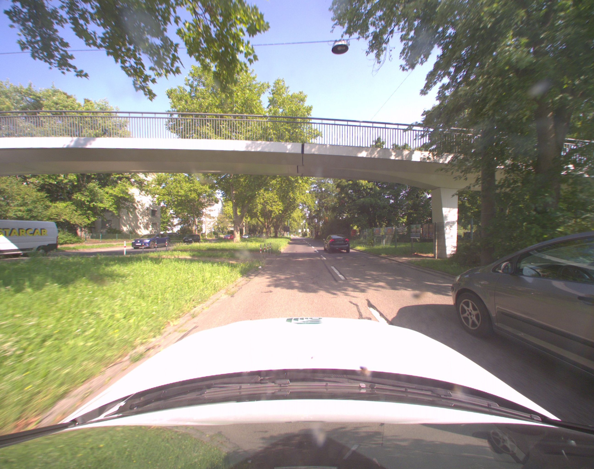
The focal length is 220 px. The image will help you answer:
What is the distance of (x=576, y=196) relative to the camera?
5.60 meters

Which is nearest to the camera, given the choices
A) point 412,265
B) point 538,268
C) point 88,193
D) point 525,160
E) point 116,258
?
point 538,268

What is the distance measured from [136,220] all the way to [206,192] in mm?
15145

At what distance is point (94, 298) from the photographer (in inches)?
148

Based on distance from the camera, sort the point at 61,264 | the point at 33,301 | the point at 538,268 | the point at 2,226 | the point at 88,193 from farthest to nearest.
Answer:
1. the point at 88,193
2. the point at 2,226
3. the point at 61,264
4. the point at 33,301
5. the point at 538,268

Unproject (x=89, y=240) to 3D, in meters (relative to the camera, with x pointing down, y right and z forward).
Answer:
(0.94, -26.50, 27.90)

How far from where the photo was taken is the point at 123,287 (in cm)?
472

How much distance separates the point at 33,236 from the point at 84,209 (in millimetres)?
14308

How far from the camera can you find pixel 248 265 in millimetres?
10115

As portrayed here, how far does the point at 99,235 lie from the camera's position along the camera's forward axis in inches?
1484

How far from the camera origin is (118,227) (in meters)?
37.6

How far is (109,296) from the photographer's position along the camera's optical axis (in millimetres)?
4014

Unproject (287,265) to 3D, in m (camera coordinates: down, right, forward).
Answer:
(1.61, -0.69, 11.20)

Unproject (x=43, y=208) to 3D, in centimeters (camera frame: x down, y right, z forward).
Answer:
(-236, -2527, 2182)

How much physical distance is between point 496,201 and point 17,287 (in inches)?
456

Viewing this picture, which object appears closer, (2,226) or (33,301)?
(33,301)

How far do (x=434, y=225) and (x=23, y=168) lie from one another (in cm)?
2318

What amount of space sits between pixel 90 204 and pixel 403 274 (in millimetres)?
36608

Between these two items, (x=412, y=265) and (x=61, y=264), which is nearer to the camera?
(x=61, y=264)

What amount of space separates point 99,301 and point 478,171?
1007 centimetres

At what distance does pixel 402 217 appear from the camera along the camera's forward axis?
95.6 ft

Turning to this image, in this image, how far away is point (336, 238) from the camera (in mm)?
17309

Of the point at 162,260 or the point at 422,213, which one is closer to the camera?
the point at 162,260
